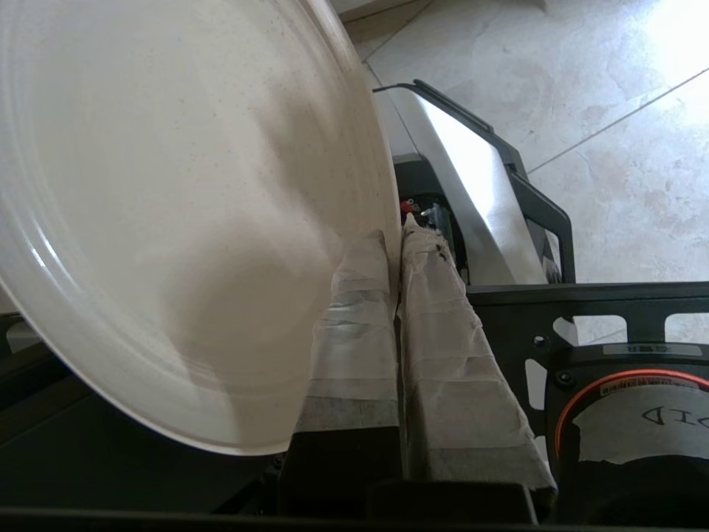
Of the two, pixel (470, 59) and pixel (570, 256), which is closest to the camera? Pixel (570, 256) is in front.
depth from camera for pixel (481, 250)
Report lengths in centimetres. The camera is 64.9 cm from pixel (481, 250).
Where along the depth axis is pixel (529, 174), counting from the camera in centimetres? 81.0 cm.
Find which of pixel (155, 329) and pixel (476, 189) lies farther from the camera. Farther: pixel (476, 189)
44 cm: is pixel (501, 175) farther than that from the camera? yes
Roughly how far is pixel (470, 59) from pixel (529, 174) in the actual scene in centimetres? Just about 21.7 cm.
